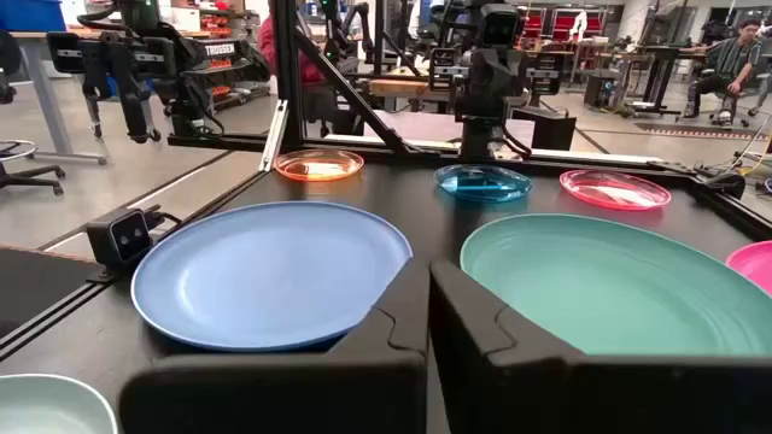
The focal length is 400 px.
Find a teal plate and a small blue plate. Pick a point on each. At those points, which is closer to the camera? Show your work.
Teal plate: at (604, 283), depth: about 39.8 cm
Small blue plate: at (484, 182), depth: about 62.6 cm
Depths: 39.8 < 62.6
Closer: teal plate
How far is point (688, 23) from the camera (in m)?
4.787
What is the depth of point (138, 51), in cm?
69.2
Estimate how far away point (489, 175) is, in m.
0.653
